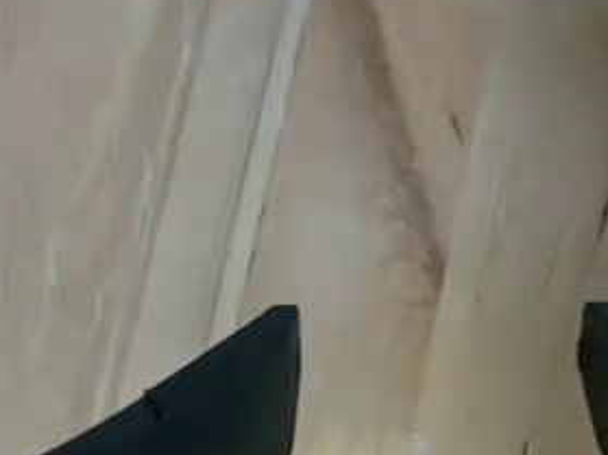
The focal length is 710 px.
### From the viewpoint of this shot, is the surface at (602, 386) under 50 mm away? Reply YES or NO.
NO.

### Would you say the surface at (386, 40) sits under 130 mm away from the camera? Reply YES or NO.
NO.

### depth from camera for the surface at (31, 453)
Depth: 176 mm.

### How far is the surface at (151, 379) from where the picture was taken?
The surface at (151, 379) sits about 171 mm away.

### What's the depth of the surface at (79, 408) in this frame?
I'd say 174 mm.

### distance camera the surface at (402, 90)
163 mm or so.

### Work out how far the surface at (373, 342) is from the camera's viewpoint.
It's roughly 159 mm from the lens.

